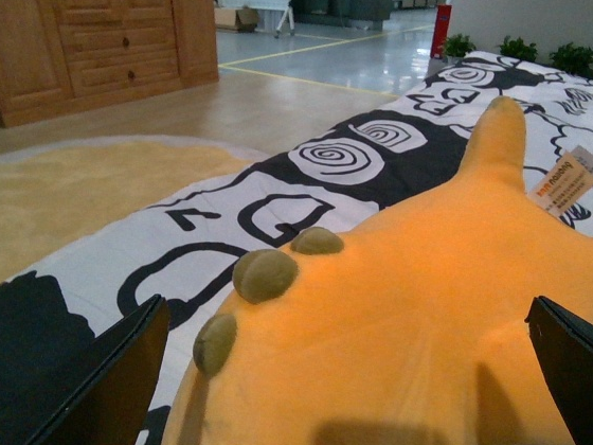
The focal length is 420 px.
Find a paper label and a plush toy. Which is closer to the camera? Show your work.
Paper label: pixel (578, 170), depth ≈ 21.2 cm
Plush toy: pixel (371, 344), depth ≈ 13.6 cm
Comparison: 13.6 < 21.2
Answer: plush toy
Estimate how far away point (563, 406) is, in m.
0.090
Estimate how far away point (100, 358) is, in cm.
7.8
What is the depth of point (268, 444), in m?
0.117
